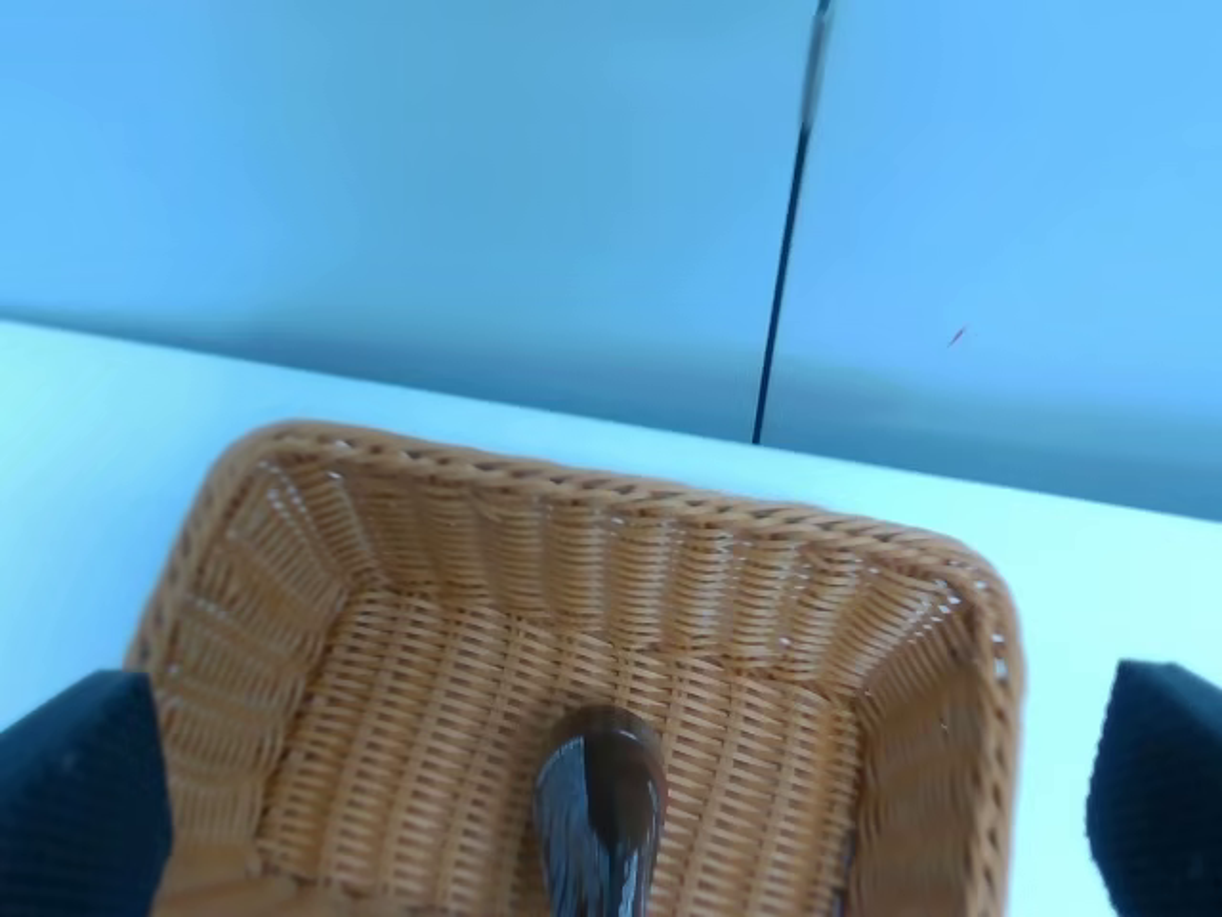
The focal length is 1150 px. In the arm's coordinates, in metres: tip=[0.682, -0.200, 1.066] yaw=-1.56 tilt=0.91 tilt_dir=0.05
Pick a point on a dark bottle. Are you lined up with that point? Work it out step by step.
Dark bottle: at (600, 784)
Spot straight below the gripper: below the picture
Error right in the picture ≈ -0.022 m
Error up in the picture ≈ 0.066 m
Picture right, in the arm's axes = (cos(yaw), sin(yaw)) = (cos(-1.56), sin(-1.56)) = (0.011, -1.000)
Picture up, in the arm's axes = (-sin(yaw), cos(yaw)) = (1.000, 0.011)
Move = error right · picture right + error up · picture up = -0.022 · (0.011, -1.000) + 0.066 · (1.000, 0.011) = (0.066, 0.023) m
Goal = tip + move = (0.682, -0.200) + (0.066, 0.023) = (0.748, -0.177) m
Length of the move = √(0.066² + 0.023²) = 0.070 m
Lined up (within 0.02 m)? 0.070 ≥ 0.02, so no
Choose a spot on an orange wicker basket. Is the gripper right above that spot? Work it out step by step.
Orange wicker basket: at (379, 612)
Spot straight below the gripper: below the picture
Error right in the picture ≈ -0.118 m
Error up in the picture ≈ 0.155 m
Picture right, in the arm's axes = (cos(yaw), sin(yaw)) = (cos(-1.56), sin(-1.56)) = (0.011, -1.000)
Picture up, in the arm's axes = (-sin(yaw), cos(yaw)) = (1.000, 0.011)
Move = error right · picture right + error up · picture up = -0.118 · (0.011, -1.000) + 0.155 · (1.000, 0.011) = (0.154, 0.120) m
Goal = tip + move = (0.682, -0.200) + (0.154, 0.120) = (0.836, -0.080) m
Length of the move = √(0.154² + 0.120²) = 0.195 m
Lined up (within 0.02 m)? 0.195 ≥ 0.02, so no
